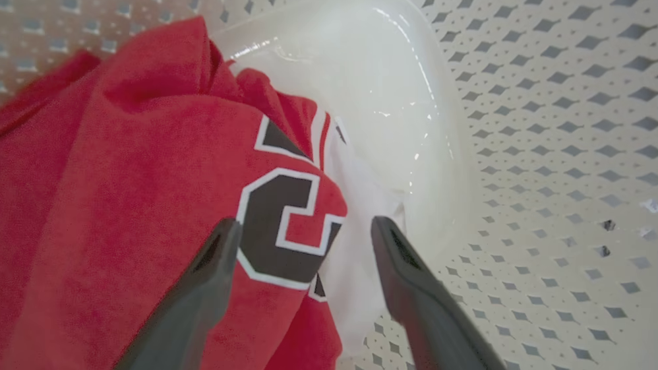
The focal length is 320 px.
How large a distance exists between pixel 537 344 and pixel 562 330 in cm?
1.4

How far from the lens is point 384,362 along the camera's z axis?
19.4 centimetres

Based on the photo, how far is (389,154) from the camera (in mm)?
209

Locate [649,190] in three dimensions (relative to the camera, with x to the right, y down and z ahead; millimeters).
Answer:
(138, 2, 146)

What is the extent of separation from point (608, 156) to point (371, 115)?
11.5 centimetres

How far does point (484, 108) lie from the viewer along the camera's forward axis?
196mm

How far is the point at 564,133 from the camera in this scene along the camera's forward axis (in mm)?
167

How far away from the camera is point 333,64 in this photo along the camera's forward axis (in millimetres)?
184

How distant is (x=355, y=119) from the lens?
0.642ft

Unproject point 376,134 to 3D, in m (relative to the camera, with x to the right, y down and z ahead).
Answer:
(0.029, -0.031, 0.203)

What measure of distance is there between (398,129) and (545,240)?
10.3 cm

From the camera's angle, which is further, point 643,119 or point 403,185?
point 403,185

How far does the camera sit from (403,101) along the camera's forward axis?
0.672 feet

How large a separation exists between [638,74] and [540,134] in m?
0.052

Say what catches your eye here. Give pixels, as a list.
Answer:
- bright red jersey (140, 179)

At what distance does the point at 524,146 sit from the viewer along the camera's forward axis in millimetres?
189

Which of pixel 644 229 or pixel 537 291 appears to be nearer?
pixel 644 229

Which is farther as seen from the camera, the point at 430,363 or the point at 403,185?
the point at 403,185
